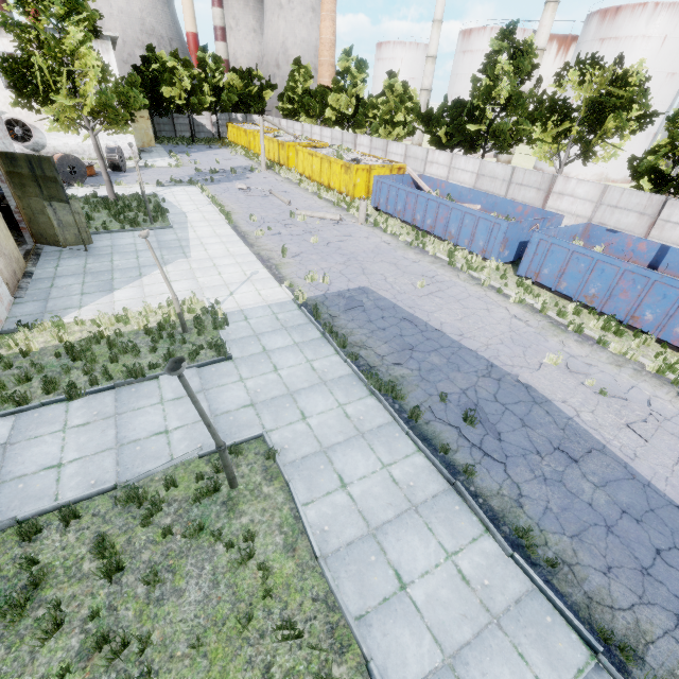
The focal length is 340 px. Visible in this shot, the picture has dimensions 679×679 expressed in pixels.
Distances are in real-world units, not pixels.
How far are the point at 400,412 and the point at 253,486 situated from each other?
3.98 m

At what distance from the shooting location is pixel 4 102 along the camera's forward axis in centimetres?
2917

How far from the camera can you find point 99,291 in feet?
42.1

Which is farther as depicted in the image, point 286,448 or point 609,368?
point 609,368

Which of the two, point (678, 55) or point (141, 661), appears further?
point (678, 55)

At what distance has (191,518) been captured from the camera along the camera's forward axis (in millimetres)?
6246

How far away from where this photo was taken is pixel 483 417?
8.75m

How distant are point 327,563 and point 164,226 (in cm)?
1912

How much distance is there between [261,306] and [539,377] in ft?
31.4

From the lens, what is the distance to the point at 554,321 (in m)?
13.2

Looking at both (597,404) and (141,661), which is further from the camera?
(597,404)

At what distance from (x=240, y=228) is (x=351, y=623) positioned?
1922cm

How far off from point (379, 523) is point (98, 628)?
4539 mm

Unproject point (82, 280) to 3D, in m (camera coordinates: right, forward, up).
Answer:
(-10.17, 13.41, 2.33)

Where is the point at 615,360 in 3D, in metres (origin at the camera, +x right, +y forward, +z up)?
(9.22, 11.32, -0.69)

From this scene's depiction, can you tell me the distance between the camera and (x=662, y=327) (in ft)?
39.3

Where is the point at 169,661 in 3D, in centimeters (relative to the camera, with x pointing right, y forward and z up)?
(-234, 466, -442)

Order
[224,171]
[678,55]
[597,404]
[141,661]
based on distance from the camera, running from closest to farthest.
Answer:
[141,661] → [597,404] → [224,171] → [678,55]

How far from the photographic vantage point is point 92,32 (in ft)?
59.8

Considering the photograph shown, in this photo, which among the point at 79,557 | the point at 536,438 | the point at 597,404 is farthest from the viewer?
the point at 597,404

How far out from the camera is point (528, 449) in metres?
8.05

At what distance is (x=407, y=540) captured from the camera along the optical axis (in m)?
6.17

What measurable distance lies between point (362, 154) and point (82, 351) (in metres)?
29.1
